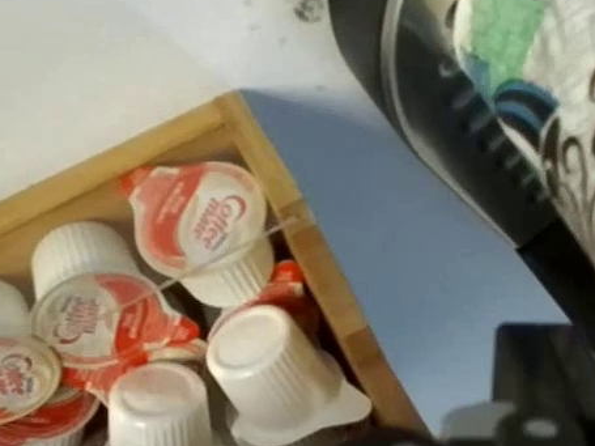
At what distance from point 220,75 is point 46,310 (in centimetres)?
7.8

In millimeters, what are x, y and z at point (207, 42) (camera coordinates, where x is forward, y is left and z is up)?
(260, 23, 47)

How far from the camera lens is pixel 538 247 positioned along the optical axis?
0.298 m

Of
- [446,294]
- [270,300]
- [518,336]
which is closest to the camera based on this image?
[518,336]

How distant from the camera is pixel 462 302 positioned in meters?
0.373

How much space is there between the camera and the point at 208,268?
244 mm

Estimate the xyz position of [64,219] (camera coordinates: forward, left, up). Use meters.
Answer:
(0.268, 0.063, 0.001)

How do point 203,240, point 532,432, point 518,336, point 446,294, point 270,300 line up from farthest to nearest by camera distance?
point 446,294 > point 270,300 > point 203,240 > point 518,336 > point 532,432

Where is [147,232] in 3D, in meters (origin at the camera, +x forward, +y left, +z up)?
(0.255, 0.039, -0.003)

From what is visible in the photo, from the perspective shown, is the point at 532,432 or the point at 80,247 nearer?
the point at 532,432

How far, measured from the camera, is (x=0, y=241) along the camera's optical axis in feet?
0.874

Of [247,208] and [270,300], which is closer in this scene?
[247,208]

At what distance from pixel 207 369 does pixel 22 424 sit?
0.053 m

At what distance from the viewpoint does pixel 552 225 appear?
0.972 ft

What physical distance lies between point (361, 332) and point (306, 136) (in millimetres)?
74

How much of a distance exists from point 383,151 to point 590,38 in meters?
0.127

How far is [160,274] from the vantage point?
26.4cm

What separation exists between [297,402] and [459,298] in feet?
0.410

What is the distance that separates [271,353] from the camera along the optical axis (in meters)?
0.258

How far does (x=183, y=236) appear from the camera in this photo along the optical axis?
0.251 metres

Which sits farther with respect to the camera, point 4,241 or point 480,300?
point 480,300

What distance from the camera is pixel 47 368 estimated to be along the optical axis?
0.262m

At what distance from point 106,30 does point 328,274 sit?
0.082 meters
